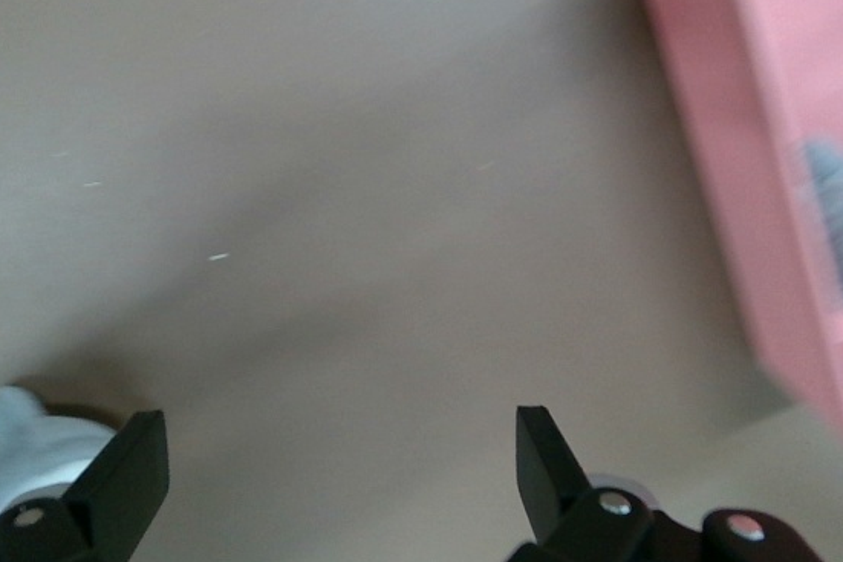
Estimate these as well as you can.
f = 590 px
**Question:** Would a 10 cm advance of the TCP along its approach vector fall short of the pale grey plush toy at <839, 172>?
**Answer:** Yes.

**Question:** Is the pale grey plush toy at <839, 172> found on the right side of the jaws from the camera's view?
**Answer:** Yes.

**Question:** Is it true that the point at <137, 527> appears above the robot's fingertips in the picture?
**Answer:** No.

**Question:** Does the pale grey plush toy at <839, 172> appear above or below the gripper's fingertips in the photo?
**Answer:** Above.

